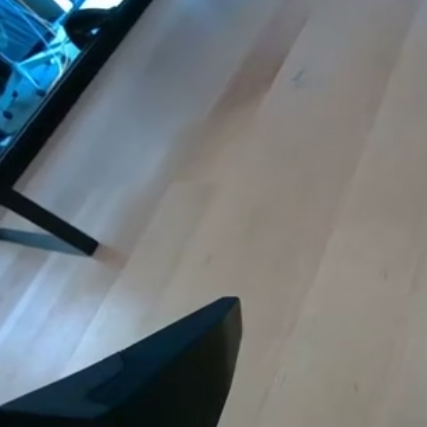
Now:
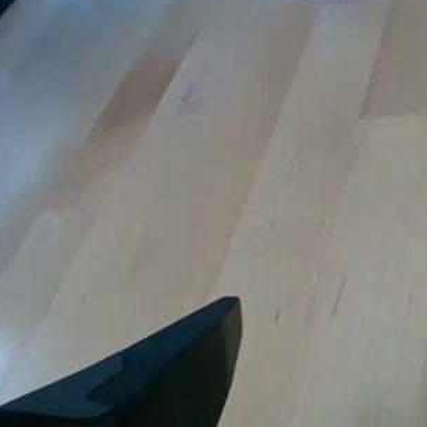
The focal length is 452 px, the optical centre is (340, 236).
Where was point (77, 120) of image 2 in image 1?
[199, 105]
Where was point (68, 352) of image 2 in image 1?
[194, 307]
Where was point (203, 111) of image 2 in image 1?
[312, 90]
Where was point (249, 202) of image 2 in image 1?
[356, 173]
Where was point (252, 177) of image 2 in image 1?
[359, 149]
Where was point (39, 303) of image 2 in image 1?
[169, 265]
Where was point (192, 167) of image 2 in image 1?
[302, 142]
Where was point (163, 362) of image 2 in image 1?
on the gripper
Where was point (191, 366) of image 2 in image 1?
on the gripper
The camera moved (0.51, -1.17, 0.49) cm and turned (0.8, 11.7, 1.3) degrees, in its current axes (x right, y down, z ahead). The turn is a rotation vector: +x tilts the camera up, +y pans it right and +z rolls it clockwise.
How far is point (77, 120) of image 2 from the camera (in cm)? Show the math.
Same point in image 1: (199, 105)
Lens distortion: small
Corrected for the turn = (199, 105) rotated by (-0.8, -11.7, -1.3) degrees = (87, 105)
Parallax in y = 105 - 120 = -15 px
Pixels from centre = 105 - 236 = -131 px
Depth = (focal length * move down - pixels from centre * move ahead) / parallax = (452 * (-1.17) - (-131) * 0.49) / (-15) = (-528.84 - (-64.19)) / (-15) = -464.65 / (-15) = 31.0 cm
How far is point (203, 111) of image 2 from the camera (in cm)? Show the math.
Same point in image 1: (312, 90)
Lens distortion: small
Corrected for the turn = (312, 90) rotated by (-0.8, -11.7, -1.3) degrees = (214, 94)
Parallax in y = 94 - 111 = -17 px
Pixels from centre = 94 - 236 = -142 px
Depth = (focal length * move down - pixels from centre * move ahead) / parallax = (452 * (-1.17) - (-142) * 0.49) / (-17) = (-528.84 - (-69.58)) / (-17) = -459.26 / (-17) = 27.0 cm
